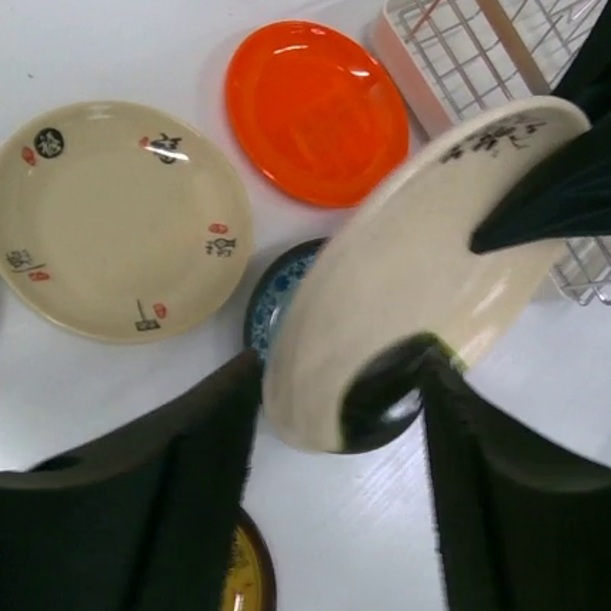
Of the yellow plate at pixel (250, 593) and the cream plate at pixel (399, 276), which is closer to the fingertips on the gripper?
The cream plate.
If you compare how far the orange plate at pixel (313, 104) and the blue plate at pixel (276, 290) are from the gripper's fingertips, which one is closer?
The blue plate.
